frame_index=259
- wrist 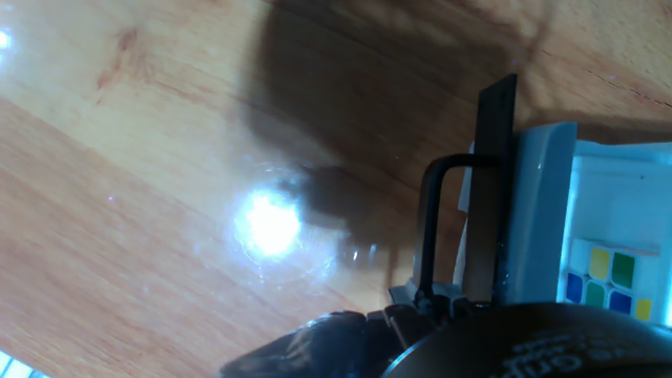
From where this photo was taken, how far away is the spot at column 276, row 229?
Maybe 36.5 cm.
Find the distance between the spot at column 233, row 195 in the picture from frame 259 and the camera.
The depth is 36.1 cm.
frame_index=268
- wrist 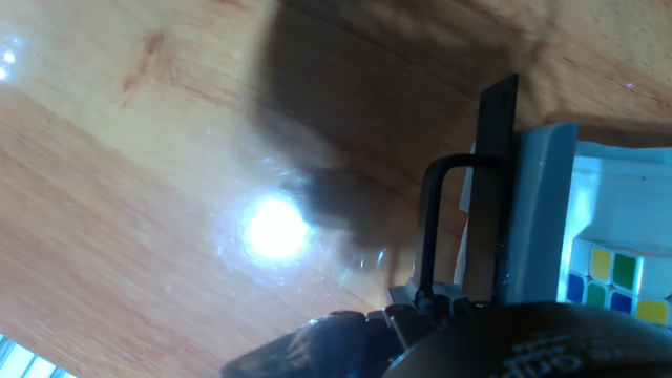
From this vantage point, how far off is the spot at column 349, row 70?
36.3 cm from the camera.
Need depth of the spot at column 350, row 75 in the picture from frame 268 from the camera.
The camera is 36.4 cm from the spot at column 350, row 75 in the picture from frame 268.
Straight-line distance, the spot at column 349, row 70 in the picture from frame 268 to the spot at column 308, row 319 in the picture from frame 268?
Close to 19.6 cm.
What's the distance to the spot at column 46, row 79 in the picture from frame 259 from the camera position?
Around 34.6 cm.
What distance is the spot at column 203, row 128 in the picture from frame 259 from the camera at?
I'd say 35.6 cm.
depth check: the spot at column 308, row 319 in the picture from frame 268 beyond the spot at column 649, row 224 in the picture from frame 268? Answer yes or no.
Yes
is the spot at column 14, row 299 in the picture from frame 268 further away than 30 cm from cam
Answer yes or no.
Yes
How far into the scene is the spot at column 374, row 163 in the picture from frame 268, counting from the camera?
Around 36.9 cm.
